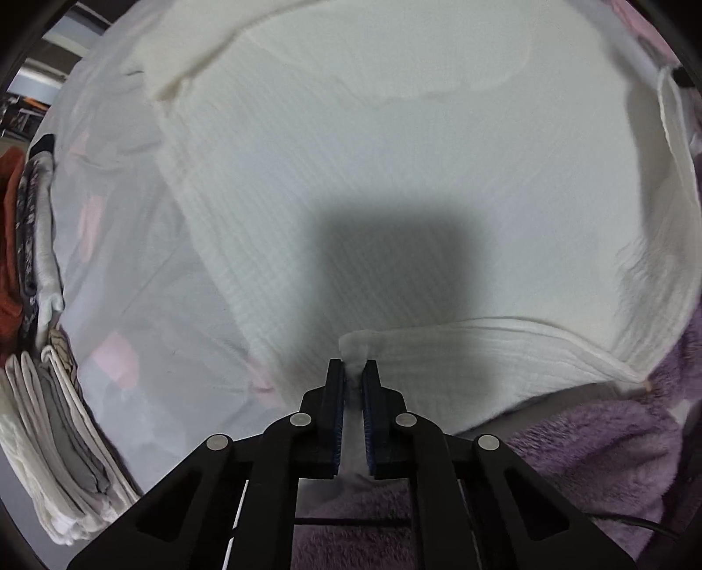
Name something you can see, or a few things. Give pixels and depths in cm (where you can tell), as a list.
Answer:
- white ribbed garment [373, 184]: 13.1 cm
- fuzzy purple sleeve [592, 447]

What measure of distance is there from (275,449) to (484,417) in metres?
0.12

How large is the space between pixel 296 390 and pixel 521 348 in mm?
127

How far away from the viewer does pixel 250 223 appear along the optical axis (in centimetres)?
14.1

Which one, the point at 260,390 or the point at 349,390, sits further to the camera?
the point at 260,390

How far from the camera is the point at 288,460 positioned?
0.203 ft

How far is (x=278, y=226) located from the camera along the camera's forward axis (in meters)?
0.14

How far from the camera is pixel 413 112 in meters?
0.12

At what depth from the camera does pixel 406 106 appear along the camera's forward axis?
12.5 centimetres

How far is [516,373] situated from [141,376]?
262 millimetres

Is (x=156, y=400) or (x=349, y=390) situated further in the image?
(x=156, y=400)

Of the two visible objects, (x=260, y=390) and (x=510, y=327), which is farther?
(x=260, y=390)

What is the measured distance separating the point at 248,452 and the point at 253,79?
21.2 centimetres

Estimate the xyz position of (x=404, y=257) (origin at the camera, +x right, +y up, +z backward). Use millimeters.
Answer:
(27, 21, -132)

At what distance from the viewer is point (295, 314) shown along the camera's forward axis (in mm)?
141

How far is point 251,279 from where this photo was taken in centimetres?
14.3

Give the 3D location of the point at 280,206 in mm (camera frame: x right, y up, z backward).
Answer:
(-38, 51, -138)

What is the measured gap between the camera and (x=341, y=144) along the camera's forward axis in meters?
0.13
